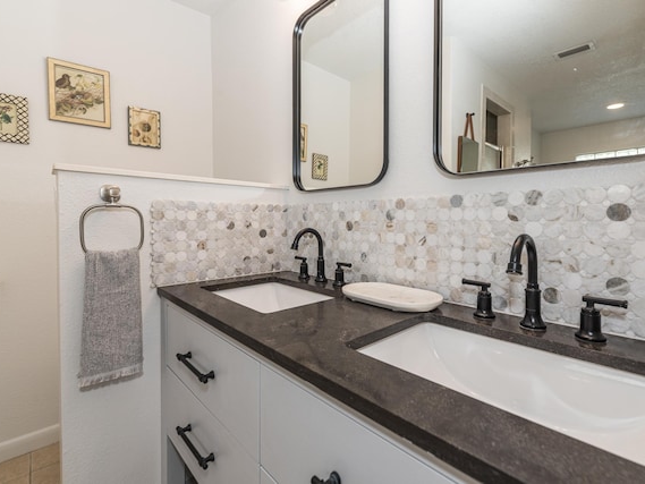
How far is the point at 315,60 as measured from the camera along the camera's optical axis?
4.50ft

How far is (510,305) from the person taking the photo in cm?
79

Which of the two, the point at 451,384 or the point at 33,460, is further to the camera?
the point at 33,460

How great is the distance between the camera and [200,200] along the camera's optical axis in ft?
4.09

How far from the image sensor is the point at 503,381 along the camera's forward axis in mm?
672

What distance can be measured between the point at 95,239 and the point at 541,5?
1382mm

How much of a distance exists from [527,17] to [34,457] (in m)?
2.56

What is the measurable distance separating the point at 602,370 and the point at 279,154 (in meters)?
1.40

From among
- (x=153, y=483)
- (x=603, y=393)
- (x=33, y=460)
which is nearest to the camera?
(x=603, y=393)

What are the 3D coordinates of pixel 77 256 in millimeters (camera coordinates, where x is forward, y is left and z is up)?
(1010, 759, -46)

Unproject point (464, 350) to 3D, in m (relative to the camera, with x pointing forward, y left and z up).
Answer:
(0.74, -0.33, -0.25)

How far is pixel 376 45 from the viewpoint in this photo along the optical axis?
1103 millimetres

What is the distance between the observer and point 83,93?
5.49ft

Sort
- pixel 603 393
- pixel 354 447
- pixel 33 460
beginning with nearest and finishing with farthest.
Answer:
pixel 354 447
pixel 603 393
pixel 33 460

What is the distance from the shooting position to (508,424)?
0.37 meters

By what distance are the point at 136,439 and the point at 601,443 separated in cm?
133

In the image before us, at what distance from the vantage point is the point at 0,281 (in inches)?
58.8

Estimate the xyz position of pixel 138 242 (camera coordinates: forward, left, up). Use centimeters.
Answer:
(111, 63, 0)

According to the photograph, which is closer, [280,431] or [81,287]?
[280,431]

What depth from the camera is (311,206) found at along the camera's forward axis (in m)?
1.37

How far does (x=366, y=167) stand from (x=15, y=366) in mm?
1857

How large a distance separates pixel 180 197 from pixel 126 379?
657 mm

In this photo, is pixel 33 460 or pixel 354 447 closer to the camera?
pixel 354 447
